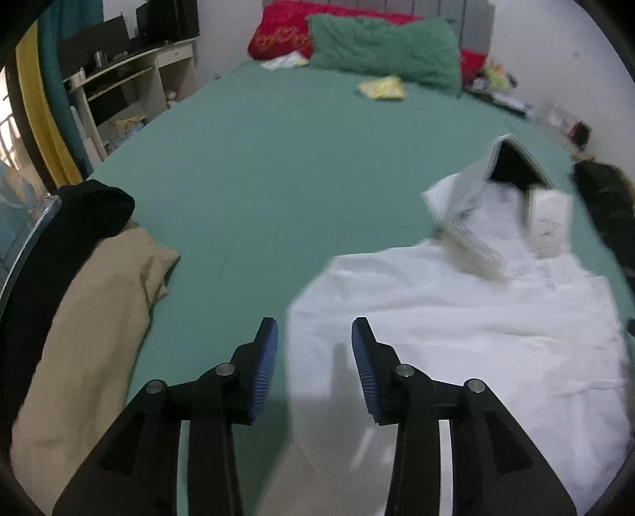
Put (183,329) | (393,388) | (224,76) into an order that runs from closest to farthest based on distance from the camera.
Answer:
(393,388), (183,329), (224,76)

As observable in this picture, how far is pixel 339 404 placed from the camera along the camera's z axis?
0.467 ft

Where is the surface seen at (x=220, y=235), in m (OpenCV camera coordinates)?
(-0.095, -0.024, 0.231)

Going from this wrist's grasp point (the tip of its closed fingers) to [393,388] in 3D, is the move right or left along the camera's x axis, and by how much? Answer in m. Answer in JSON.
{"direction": "right", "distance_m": 0.026}

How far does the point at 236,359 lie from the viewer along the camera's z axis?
3.30 inches

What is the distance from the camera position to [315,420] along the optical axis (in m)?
0.136

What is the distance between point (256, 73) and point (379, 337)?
100.9 centimetres

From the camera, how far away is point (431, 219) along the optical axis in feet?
0.819

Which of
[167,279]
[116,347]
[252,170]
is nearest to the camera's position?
[116,347]

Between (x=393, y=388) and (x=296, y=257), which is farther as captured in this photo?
(x=296, y=257)

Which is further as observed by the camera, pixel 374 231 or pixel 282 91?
pixel 282 91

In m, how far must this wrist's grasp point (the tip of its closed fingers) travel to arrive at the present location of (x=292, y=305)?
0.052

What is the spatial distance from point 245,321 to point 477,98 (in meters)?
1.209

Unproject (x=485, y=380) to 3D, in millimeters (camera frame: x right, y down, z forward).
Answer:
(133, 95, 140)

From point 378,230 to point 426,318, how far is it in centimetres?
10.1

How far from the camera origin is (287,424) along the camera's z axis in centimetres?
13.5

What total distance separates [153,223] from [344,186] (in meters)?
0.232

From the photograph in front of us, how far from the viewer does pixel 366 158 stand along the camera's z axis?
319 millimetres

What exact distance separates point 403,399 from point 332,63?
1058mm

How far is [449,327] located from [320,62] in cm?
104.5

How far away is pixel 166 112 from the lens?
1.654ft

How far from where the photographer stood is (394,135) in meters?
0.378

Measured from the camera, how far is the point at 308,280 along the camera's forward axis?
20.2 centimetres

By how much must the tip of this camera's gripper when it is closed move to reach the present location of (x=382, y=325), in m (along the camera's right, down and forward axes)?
(0.049, 0.014, 0.038)

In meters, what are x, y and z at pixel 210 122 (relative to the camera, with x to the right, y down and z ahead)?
(-0.217, -0.282, 0.415)

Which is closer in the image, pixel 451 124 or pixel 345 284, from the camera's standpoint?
pixel 345 284

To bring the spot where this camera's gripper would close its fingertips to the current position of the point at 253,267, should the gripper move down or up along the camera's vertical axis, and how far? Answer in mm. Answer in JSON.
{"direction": "up", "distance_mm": 27}
